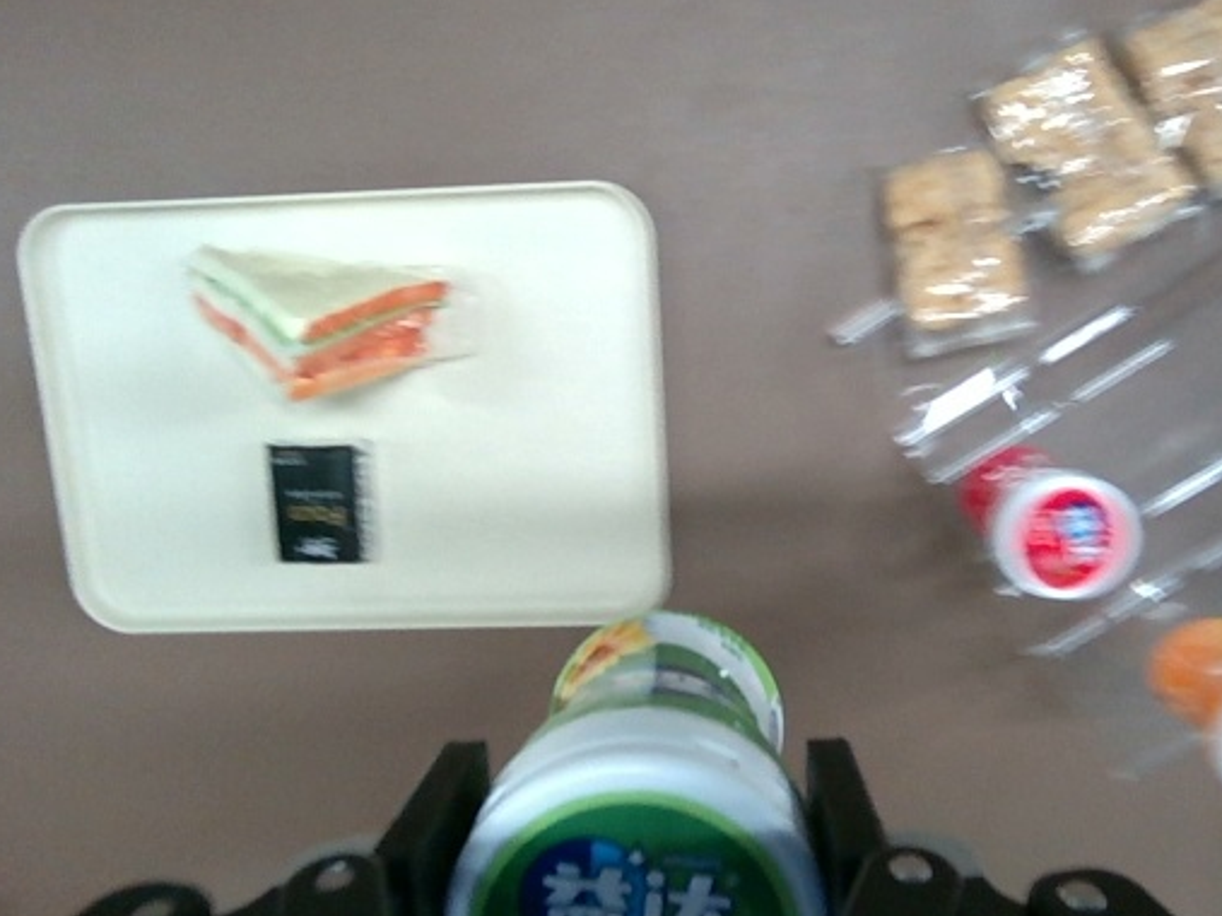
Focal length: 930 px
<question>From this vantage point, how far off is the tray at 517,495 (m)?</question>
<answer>0.57</answer>
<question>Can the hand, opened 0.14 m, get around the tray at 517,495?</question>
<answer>no</answer>
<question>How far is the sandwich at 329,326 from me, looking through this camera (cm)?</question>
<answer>47</answer>
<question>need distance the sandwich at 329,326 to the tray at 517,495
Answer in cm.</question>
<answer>16</answer>
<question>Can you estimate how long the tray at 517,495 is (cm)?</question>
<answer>39</answer>
